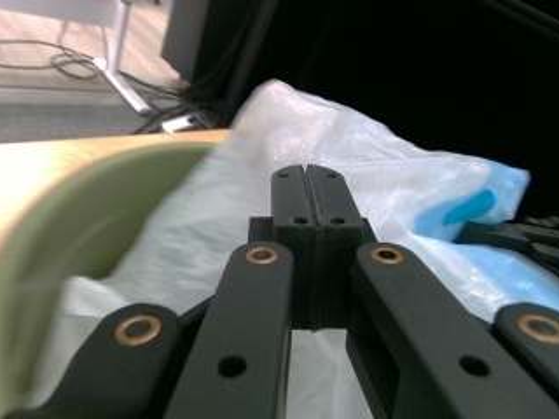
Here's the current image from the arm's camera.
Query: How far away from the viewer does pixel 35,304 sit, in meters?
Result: 0.13
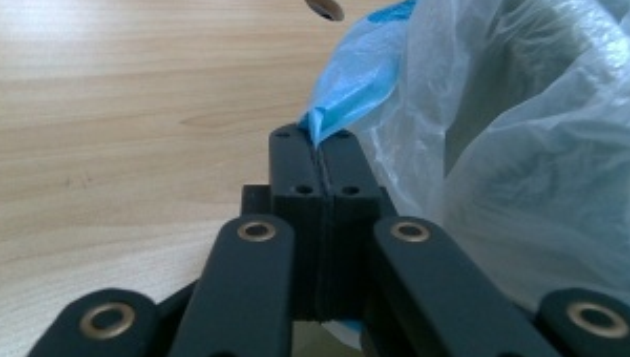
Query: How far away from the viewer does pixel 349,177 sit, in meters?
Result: 0.10
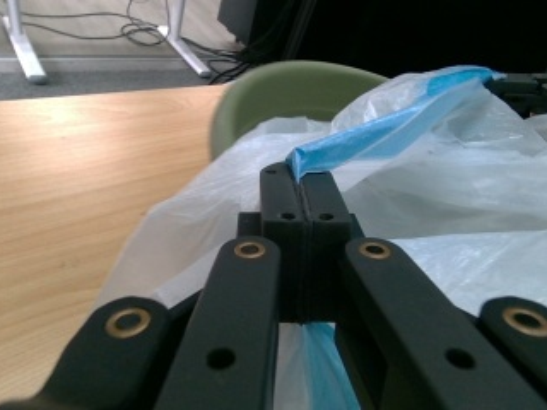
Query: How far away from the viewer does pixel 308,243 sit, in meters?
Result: 0.09
